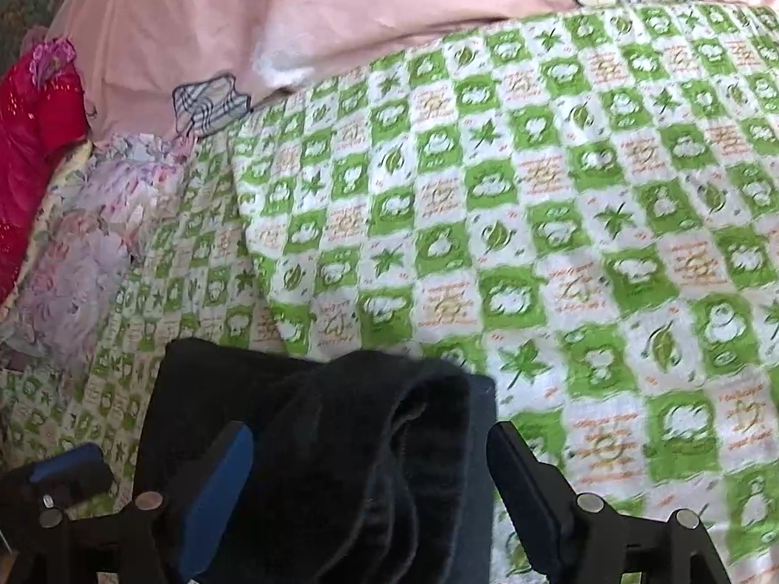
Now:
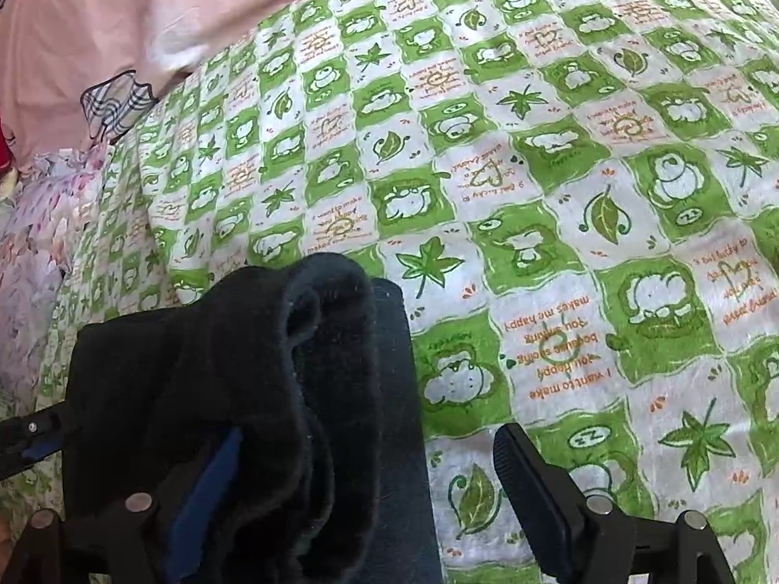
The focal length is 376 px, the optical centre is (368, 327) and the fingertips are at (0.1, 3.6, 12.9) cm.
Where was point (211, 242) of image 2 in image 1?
[315, 283]
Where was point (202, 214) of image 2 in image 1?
[304, 250]
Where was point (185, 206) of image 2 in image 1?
[284, 235]
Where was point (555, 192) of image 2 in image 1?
[629, 318]
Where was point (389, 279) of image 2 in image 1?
[489, 374]
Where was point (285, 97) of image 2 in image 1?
[397, 153]
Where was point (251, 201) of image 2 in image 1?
[359, 254]
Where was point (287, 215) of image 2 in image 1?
[396, 281]
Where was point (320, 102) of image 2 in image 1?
[432, 168]
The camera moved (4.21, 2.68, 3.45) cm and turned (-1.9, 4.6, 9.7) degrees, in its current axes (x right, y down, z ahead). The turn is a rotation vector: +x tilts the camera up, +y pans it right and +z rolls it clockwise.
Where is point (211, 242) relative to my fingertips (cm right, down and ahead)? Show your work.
In image 1: (315, 283)
Lens distortion: too large to triangulate
Depth ≈ 24.6 cm
Right of the camera ≈ -11.2 cm
Down from the camera ≈ -6.1 cm
From the fingertips = (right, down, depth) - fingertips = (-11.2, -6.1, 24.6) - (0.1, 3.6, 12.9) = (-11.3, -9.7, 11.7) cm
Would the fingertips close on that exact spot? no
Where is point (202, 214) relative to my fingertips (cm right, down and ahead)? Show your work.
In image 1: (304, 250)
Lens distortion: too large to triangulate
Depth ≈ 27.0 cm
Right of the camera ≈ -13.3 cm
Down from the camera ≈ -9.0 cm
From the fingertips = (right, down, depth) - fingertips = (-13.3, -9.0, 27.0) - (0.1, 3.6, 12.9) = (-13.4, -12.6, 14.1) cm
Would the fingertips close on that exact spot? no
